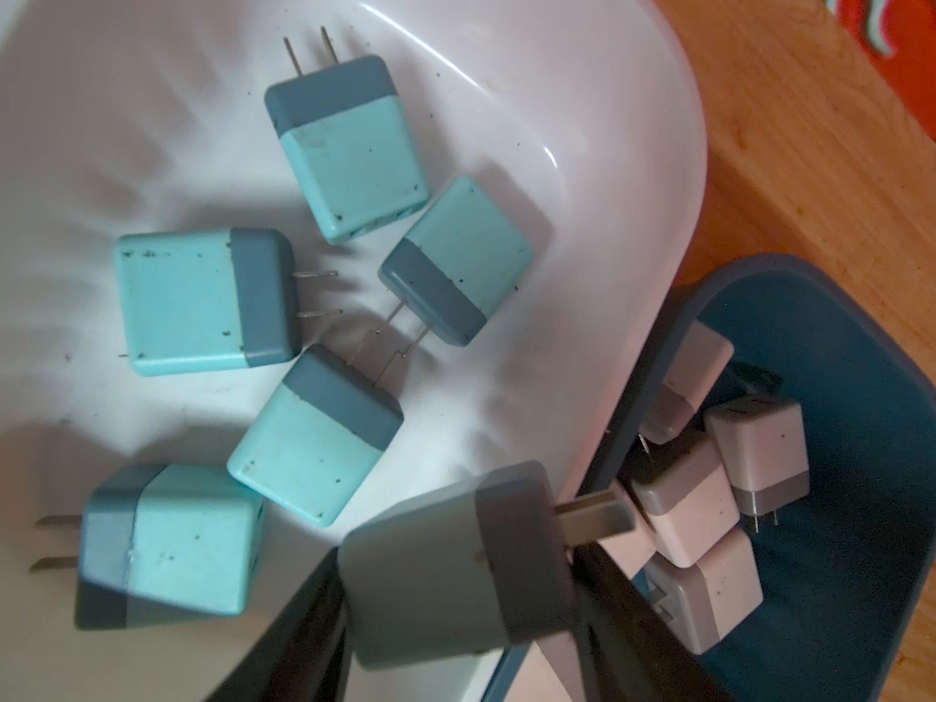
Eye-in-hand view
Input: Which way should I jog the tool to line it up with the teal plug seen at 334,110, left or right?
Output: left
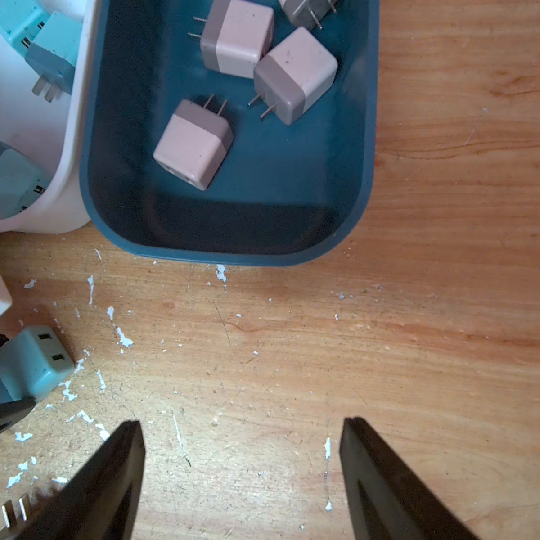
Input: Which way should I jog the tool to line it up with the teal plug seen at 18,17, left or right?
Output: left
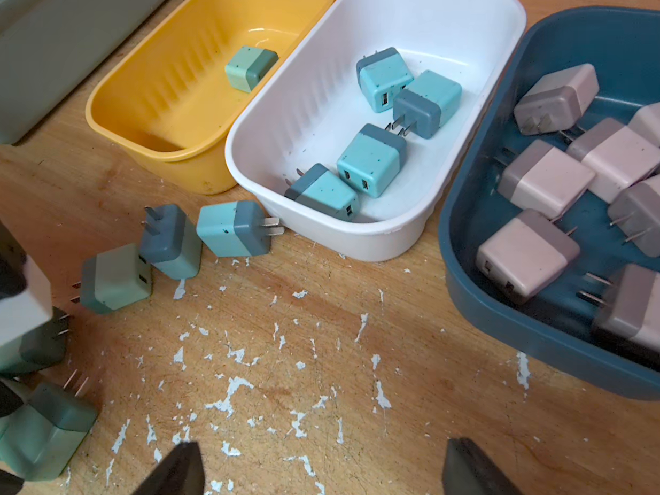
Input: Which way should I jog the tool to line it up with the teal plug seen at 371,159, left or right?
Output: right
